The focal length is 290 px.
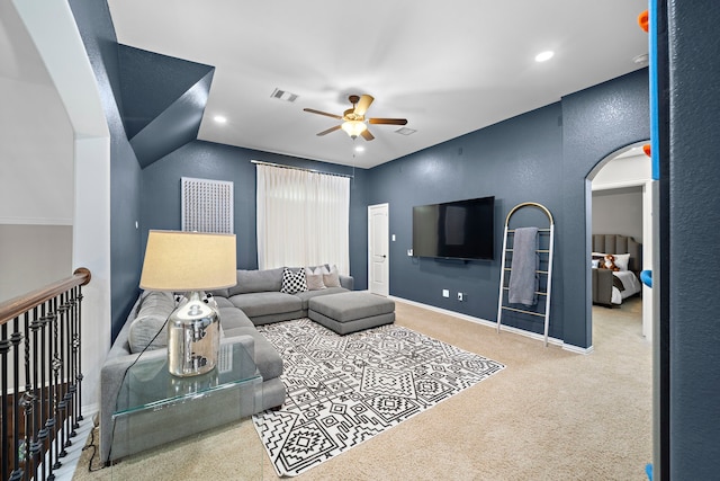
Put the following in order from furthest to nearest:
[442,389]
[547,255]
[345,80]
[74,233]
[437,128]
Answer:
[437,128] → [547,255] → [345,80] → [442,389] → [74,233]

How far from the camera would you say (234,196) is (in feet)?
16.8

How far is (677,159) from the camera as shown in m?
0.51

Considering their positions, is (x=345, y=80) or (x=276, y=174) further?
(x=276, y=174)

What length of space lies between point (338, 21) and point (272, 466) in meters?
3.01

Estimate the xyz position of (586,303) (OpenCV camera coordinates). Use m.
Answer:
(2.48, 0.69, 3.18)

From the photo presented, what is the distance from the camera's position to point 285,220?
5508 millimetres

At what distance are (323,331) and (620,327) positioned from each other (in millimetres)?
4162

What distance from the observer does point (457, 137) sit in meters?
4.73

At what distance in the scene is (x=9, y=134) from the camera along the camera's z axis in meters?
2.59

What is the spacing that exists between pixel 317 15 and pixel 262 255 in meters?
3.92

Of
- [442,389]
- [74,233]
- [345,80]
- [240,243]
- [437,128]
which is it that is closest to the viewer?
[74,233]

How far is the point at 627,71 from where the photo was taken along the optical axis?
111 inches

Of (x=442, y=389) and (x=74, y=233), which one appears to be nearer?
(x=74, y=233)

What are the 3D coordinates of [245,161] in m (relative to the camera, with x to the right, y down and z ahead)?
(-2.05, -1.41, 5.22)

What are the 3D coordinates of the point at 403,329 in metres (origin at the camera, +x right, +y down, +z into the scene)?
(0.59, 1.21, 3.97)

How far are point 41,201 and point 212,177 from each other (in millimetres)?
2338

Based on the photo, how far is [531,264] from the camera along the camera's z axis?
3646 millimetres

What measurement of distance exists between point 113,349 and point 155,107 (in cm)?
215

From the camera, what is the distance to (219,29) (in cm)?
229

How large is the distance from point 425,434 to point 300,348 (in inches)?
68.5

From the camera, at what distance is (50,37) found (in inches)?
57.1

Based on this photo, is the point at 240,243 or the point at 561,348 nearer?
the point at 561,348
